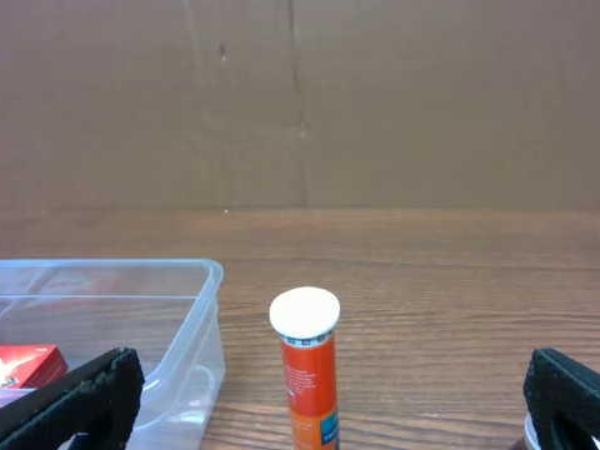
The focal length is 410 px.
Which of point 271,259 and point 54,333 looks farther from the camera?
point 271,259

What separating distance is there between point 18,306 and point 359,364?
1.001 ft

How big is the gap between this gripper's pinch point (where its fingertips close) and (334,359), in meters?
0.115

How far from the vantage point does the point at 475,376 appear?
317mm

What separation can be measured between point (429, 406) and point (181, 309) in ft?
0.695

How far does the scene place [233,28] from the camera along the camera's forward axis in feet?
1.783

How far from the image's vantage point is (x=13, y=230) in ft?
2.136

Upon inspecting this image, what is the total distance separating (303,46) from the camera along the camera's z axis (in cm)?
54.0

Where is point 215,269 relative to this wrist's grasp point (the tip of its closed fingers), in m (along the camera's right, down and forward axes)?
(-0.068, -0.002, 0.211)

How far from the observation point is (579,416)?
0.071 meters

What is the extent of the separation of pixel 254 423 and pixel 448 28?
0.495 m

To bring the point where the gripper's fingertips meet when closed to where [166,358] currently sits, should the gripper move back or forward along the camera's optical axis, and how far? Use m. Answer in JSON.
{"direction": "forward", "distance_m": 0.131}

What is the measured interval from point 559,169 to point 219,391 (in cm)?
53.3

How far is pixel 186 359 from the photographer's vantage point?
0.238 metres

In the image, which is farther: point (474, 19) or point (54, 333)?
point (474, 19)

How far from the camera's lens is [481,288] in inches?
16.59

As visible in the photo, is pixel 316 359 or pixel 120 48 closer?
pixel 316 359

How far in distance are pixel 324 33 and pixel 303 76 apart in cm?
6.2

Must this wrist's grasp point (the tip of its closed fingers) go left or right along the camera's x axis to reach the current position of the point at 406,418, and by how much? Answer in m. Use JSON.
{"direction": "right", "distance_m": 0.072}

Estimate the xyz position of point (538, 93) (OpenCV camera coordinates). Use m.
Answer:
(0.316, -0.175, 0.513)

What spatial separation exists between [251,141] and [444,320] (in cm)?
37.9

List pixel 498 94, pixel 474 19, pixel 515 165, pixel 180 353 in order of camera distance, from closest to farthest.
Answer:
pixel 180 353
pixel 474 19
pixel 498 94
pixel 515 165

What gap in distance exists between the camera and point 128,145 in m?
0.647

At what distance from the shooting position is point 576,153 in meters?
0.538

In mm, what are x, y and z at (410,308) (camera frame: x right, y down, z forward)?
(112, 84, 402)

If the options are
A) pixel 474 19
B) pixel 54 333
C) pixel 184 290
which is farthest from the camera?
pixel 474 19

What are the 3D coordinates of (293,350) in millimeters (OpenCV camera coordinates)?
(-3, 59, 192)
